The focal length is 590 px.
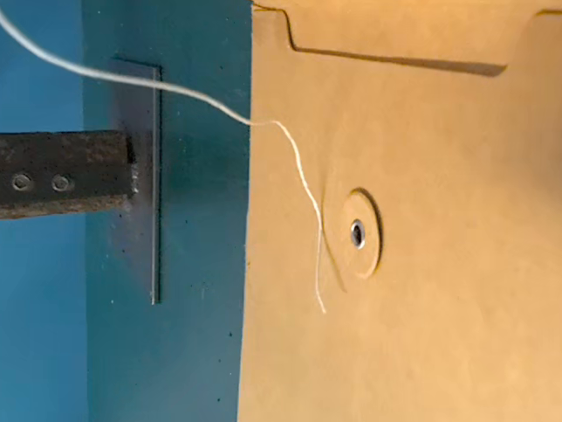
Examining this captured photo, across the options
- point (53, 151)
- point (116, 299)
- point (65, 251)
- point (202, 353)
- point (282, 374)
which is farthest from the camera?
point (65, 251)

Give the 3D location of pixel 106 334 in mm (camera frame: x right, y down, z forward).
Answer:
(-151, 104, 612)

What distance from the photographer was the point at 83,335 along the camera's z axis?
758 mm

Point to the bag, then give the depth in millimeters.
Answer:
(435, 275), 148 millimeters

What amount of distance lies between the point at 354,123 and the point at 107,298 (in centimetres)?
45.6

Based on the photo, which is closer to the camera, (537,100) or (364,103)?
(537,100)

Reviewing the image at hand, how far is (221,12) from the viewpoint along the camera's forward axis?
11.50 inches

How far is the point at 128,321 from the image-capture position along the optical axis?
1.692 ft

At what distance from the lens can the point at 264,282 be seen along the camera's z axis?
25.0 cm

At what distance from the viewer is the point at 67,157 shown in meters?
0.43

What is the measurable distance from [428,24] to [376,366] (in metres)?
0.09

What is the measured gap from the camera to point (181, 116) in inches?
14.25

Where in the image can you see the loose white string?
(17,31)

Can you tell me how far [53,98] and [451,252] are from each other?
625 millimetres

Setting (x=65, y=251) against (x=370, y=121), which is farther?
(x=65, y=251)

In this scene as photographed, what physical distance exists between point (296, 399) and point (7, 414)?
60.8 cm

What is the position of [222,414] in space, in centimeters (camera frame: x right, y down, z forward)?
(-2.4, 9.4, 31.6)

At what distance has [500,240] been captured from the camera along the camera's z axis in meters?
0.13

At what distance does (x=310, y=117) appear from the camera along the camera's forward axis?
20.5 centimetres
